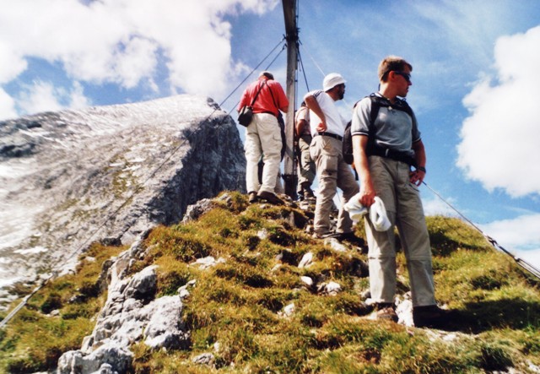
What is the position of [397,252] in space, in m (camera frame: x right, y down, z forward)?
(3.01, 1.53, 8.00)

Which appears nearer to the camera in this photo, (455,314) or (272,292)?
(455,314)

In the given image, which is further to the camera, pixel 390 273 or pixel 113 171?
pixel 113 171

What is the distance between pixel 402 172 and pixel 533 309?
2.58m

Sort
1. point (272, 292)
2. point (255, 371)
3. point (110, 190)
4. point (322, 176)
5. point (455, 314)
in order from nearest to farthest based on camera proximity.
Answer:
point (255, 371) → point (455, 314) → point (272, 292) → point (322, 176) → point (110, 190)

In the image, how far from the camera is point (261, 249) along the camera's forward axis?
8.51 metres

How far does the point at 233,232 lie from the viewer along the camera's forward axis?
30.4 feet

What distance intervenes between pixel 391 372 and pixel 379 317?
119 cm

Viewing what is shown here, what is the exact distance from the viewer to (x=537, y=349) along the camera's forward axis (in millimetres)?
3924

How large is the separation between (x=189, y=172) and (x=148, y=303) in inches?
1692

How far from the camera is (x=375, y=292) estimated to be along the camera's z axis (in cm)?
504

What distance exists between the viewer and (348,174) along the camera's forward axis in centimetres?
884

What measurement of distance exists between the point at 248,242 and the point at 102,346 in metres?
4.41

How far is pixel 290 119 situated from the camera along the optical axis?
45.1 feet

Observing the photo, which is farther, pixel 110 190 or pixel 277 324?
pixel 110 190

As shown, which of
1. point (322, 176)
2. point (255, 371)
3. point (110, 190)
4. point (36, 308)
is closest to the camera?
point (255, 371)

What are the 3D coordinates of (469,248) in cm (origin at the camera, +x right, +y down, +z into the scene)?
(452, 140, 770)

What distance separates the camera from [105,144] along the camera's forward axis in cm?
5362

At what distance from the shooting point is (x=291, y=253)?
832 cm

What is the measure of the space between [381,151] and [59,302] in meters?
12.3

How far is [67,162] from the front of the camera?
158ft

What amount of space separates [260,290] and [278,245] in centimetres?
237

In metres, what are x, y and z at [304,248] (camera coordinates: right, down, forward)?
(0.84, 1.51, 8.33)
